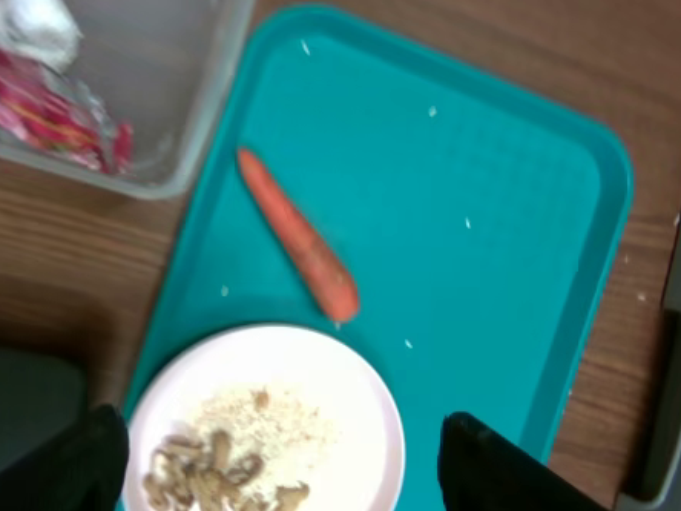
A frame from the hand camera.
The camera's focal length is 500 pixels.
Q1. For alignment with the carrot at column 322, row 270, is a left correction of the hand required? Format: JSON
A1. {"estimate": false}

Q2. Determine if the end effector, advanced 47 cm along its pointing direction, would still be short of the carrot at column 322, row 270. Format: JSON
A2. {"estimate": false}

